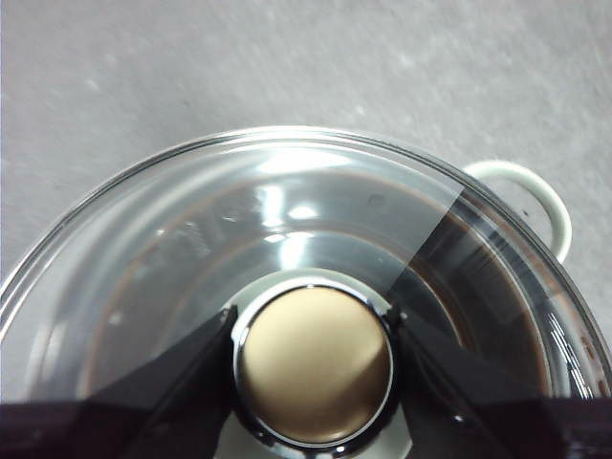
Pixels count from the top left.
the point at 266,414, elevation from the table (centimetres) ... 22
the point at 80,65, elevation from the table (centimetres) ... 0
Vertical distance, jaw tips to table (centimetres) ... 19
